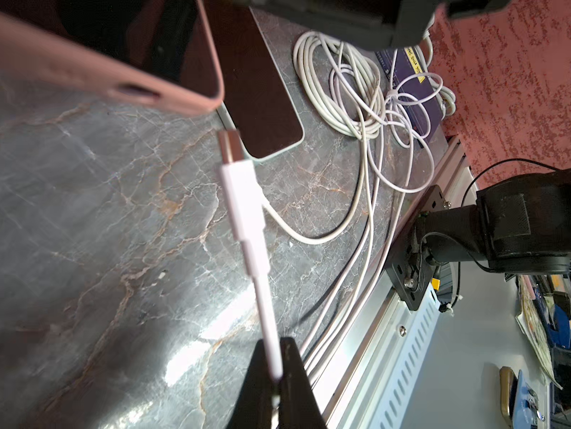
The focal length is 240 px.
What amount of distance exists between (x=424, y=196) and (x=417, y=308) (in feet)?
0.541

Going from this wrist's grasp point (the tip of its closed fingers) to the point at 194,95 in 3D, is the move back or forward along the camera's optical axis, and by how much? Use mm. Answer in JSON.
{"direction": "back", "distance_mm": 30}

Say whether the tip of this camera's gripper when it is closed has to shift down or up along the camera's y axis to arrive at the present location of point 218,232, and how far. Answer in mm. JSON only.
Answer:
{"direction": "up", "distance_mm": 38}

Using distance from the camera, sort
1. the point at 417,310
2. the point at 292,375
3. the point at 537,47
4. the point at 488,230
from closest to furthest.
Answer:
1. the point at 292,375
2. the point at 488,230
3. the point at 417,310
4. the point at 537,47

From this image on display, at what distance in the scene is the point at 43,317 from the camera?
109 mm

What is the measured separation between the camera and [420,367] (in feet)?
0.926

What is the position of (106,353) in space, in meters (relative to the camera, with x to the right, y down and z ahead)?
(-0.093, 0.067, 0.121)

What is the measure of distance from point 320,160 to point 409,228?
15.5cm

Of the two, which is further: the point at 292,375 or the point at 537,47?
the point at 537,47

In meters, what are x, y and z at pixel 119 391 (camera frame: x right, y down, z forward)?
(-0.086, 0.086, 0.121)

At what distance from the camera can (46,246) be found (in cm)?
11.4

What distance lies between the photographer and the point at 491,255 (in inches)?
9.61

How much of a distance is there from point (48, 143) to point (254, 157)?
0.121 meters

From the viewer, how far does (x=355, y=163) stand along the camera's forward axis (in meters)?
0.286

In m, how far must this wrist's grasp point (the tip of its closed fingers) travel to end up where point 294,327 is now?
0.105

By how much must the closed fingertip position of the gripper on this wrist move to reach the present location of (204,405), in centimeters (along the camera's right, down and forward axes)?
(-4.6, 5.9, 4.9)

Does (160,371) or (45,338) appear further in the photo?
(160,371)

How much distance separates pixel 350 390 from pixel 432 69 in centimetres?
57.0

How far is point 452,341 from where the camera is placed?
0.340 m

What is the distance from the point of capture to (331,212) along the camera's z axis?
0.245 meters

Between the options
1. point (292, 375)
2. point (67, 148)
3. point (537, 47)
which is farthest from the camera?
point (537, 47)

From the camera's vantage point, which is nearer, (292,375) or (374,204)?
(292,375)

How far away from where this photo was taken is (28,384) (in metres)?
0.103

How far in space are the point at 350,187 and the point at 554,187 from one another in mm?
171

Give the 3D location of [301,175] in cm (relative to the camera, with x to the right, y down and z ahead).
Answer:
(1.5, -3.5, 23.0)

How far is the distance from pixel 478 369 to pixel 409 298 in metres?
0.208

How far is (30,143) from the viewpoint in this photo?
11.6 cm
